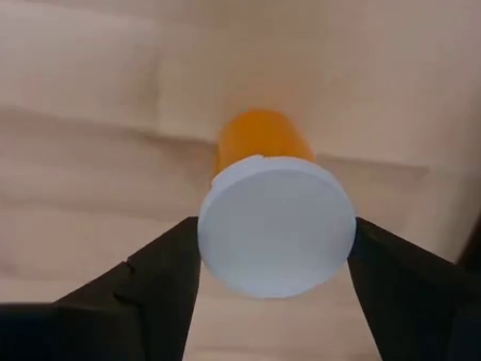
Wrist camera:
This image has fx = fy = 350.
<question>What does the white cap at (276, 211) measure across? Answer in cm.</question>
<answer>4.2 cm.</answer>
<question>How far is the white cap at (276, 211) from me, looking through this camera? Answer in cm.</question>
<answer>9.0 cm.</answer>
